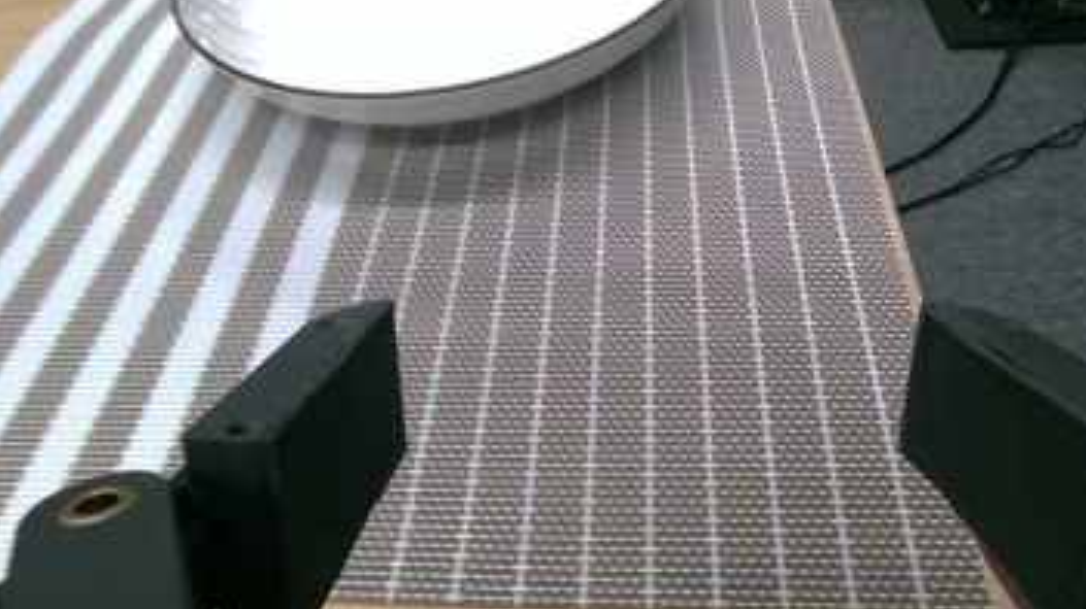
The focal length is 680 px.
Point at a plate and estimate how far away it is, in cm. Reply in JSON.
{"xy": [385, 26], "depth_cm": 24.1}
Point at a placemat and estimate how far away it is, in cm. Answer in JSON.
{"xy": [626, 242], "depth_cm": 18.2}
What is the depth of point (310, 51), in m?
0.235
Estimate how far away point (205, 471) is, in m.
0.063
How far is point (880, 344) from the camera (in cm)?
15.8
